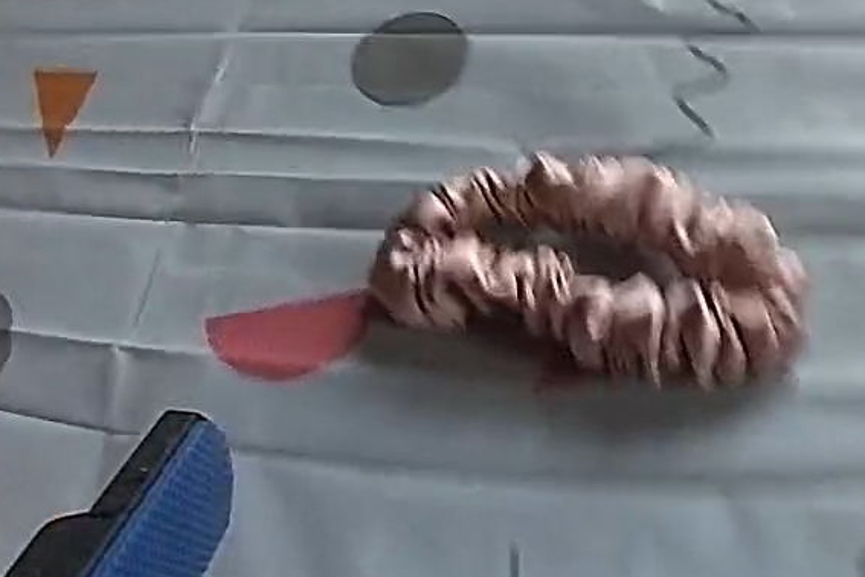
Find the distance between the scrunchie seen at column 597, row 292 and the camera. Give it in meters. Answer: Approximately 0.178 m.
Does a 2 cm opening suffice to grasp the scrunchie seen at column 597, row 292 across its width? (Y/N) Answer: N.
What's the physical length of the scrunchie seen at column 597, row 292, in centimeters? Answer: Approximately 8.4 cm.
